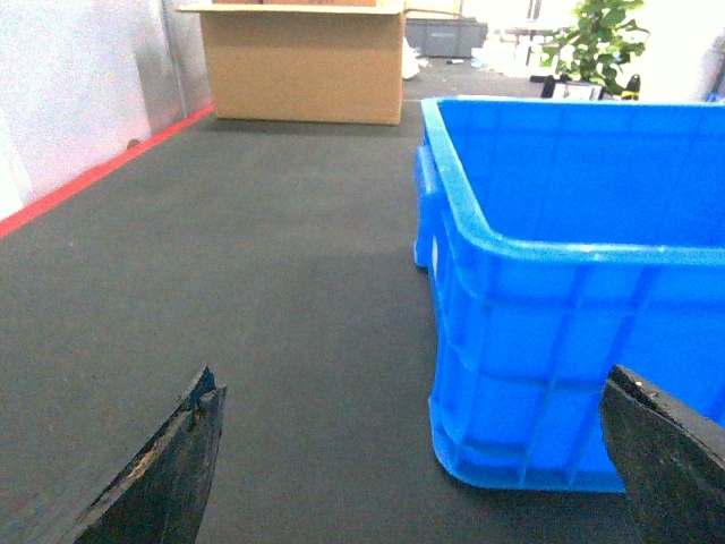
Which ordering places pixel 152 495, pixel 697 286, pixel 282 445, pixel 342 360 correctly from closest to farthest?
pixel 152 495 → pixel 697 286 → pixel 282 445 → pixel 342 360

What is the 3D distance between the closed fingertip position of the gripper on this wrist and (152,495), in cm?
5.3

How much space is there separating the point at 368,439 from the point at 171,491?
9.86 inches

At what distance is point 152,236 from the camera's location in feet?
1.90

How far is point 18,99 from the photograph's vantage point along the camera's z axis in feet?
2.19

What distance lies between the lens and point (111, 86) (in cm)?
87.4

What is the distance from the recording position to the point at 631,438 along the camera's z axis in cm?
8.9

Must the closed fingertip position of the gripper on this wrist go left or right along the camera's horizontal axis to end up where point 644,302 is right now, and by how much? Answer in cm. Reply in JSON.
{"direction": "right", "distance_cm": 11.0}

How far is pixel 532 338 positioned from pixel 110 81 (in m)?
0.96

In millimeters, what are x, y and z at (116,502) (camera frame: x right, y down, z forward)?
(-38, 33, 67)

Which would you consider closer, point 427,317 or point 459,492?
point 459,492

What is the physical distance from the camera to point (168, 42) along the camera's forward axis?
108.3 centimetres

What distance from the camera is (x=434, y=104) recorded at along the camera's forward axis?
0.43 m

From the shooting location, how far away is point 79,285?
18.81 inches

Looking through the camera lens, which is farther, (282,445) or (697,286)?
(282,445)

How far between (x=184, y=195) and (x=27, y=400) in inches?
16.77

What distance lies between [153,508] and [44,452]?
1.004 ft

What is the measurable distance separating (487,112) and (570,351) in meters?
0.32

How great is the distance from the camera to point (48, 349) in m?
0.39

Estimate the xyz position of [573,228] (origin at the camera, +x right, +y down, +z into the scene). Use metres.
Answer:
(0.231, -0.063, 0.526)

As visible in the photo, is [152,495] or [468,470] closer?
[152,495]

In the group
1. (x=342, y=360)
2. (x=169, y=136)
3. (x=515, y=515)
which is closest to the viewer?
(x=515, y=515)

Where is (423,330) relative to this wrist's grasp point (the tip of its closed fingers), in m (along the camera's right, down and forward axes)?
(0.036, 0.021, 0.316)

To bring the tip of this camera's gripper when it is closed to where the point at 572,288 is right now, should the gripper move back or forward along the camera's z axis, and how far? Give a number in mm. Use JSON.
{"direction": "forward", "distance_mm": 99}

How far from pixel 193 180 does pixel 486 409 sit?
66.7 cm

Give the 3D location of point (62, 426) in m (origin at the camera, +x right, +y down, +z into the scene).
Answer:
(-0.220, 0.102, 0.321)

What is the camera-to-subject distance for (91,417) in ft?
1.08
